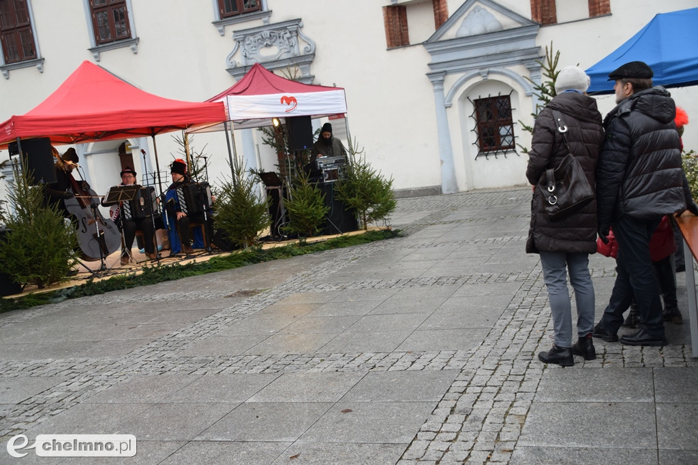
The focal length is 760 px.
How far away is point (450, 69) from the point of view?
19.6 meters

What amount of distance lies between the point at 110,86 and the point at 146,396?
7142mm

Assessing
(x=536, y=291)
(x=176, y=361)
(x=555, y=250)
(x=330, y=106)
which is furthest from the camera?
(x=330, y=106)

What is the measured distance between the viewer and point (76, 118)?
10195 millimetres

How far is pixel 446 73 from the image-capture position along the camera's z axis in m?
19.7

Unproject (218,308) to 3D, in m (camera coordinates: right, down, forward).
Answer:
(-1.38, 0.80, 8.08)

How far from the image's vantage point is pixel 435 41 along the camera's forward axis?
1958cm

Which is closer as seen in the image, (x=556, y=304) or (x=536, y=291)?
(x=556, y=304)

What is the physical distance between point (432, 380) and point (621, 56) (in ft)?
17.6

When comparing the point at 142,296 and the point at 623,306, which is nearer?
the point at 623,306

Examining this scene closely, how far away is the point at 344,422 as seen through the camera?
4281 mm

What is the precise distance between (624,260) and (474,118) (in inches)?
601

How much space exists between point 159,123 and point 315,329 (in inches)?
215

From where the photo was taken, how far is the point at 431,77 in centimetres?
1980

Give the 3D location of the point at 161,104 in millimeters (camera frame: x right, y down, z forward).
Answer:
(-2716, -1860, 11102)

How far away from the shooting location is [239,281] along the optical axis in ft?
31.8

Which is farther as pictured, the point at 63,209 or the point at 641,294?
the point at 63,209

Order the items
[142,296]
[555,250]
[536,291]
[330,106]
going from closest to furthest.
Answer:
[555,250] → [536,291] → [142,296] → [330,106]

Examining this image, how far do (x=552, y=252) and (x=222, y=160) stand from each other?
18724 millimetres

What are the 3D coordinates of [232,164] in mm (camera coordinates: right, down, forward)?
(-1858, -1083, 12156)

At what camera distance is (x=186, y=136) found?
14023 millimetres

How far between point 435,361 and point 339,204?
7.77 metres

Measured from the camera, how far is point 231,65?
21.8m
